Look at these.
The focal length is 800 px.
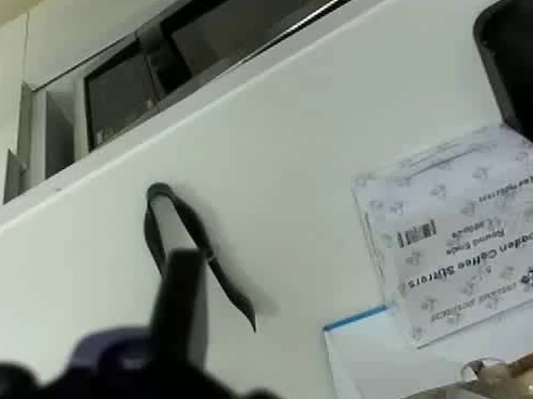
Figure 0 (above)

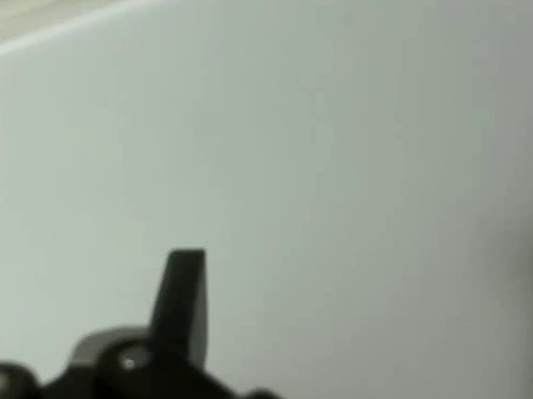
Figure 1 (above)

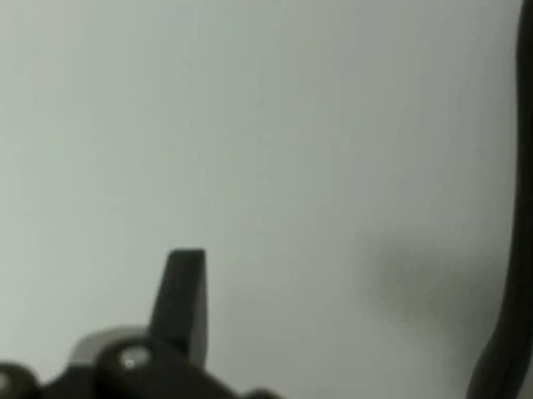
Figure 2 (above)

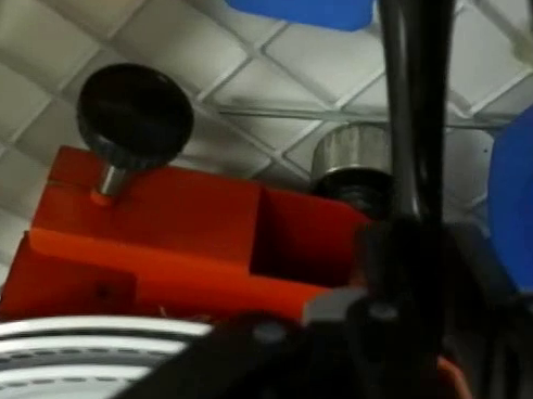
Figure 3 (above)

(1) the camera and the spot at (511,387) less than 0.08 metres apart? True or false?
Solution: false
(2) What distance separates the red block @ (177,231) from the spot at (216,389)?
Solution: Around 0.187 metres.
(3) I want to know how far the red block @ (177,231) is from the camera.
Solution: It's roughly 0.290 metres from the lens.
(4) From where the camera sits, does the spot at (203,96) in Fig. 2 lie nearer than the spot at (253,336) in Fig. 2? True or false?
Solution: true
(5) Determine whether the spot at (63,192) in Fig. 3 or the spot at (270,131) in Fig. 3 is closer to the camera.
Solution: The spot at (63,192) in Fig. 3 is in front.
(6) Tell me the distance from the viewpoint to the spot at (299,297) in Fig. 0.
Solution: Around 0.733 metres.
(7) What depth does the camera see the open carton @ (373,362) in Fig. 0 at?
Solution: It's about 0.717 metres away.
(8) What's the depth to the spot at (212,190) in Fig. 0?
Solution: 0.648 metres from the camera.
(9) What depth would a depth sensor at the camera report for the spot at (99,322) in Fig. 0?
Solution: Close to 0.682 metres.
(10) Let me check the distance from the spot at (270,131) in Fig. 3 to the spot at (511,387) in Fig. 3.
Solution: Around 0.223 metres.
